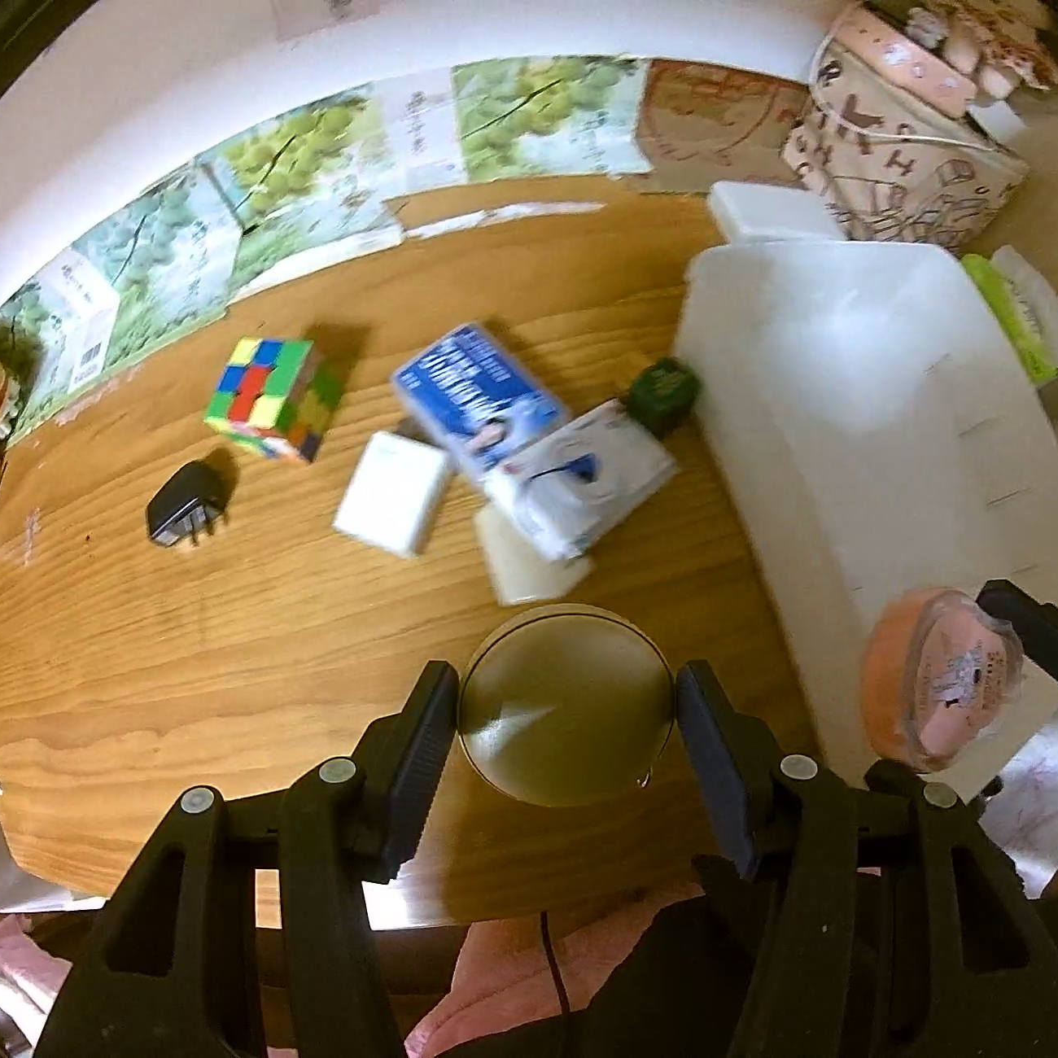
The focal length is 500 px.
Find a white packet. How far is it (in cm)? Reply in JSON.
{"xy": [579, 480], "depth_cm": 23.2}
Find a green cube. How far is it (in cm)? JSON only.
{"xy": [663, 396], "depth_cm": 24.9}
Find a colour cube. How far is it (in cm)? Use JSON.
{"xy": [270, 400], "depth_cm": 22.4}
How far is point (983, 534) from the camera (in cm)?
28.3
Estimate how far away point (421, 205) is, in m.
0.32
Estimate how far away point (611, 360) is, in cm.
29.6
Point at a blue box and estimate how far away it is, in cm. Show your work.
Pixel: (478, 400)
Edges: (433, 439), (517, 365)
Span in the image = sqrt((517 - 433)^2 + (439 - 365)^2) = 112 px
Physical span: about 5.9 cm
Depth = focal length * physical span / span in the image = 500 * 5.9 / 112 = 26.3 cm
